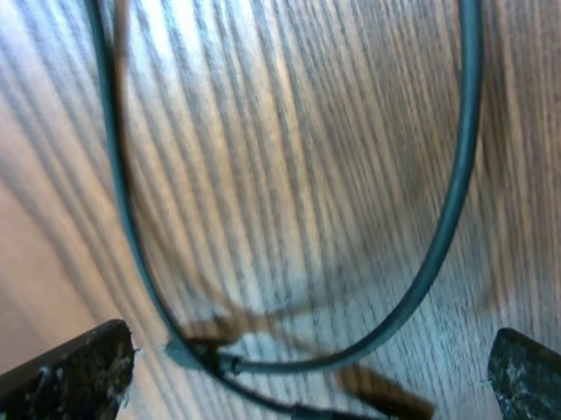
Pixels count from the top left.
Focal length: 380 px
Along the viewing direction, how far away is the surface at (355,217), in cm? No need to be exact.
Roughly 10 centimeters from the viewpoint.
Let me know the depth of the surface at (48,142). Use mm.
About 128 millimeters from the camera.
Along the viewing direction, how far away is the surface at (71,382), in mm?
76 millimeters or so.
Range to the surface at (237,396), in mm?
The camera is 154 millimeters from the surface at (237,396).
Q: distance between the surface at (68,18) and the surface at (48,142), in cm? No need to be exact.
I get 4 centimeters.
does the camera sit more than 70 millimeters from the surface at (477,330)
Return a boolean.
True
